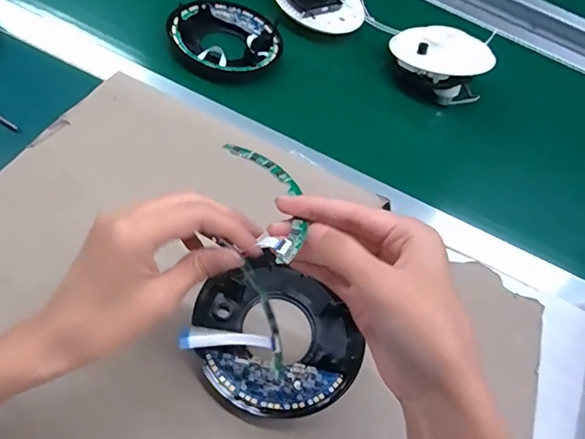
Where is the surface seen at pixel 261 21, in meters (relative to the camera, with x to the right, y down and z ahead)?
(-0.038, -0.241, 0.572)

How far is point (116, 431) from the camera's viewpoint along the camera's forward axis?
1.016 feet

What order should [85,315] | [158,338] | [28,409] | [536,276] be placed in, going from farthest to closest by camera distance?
1. [536,276]
2. [158,338]
3. [28,409]
4. [85,315]

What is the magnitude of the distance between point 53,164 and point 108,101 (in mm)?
87

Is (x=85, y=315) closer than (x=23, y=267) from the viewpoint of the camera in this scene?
Yes

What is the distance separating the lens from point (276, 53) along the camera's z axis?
0.55 meters

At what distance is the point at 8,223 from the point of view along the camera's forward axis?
36.5 centimetres

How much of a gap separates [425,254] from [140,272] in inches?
5.54

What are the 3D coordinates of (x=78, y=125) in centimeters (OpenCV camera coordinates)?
(-19.8, -8.7, 43.3)

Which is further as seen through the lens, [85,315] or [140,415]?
[140,415]

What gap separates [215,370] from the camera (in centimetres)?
32.8

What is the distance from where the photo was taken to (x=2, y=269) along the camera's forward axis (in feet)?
1.13

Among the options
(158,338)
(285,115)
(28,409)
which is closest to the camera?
(28,409)

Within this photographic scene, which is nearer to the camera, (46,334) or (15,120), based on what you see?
(46,334)

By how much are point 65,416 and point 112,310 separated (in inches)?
4.93

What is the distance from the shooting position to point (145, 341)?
0.34 m

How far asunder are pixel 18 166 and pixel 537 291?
0.48 m

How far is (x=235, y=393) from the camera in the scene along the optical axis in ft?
1.06

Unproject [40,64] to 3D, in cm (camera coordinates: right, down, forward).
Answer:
(-24.5, -15.1, 45.7)

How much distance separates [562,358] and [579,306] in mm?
64

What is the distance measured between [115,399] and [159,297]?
0.403ft

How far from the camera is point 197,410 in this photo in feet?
1.07

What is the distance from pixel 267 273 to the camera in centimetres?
39.2
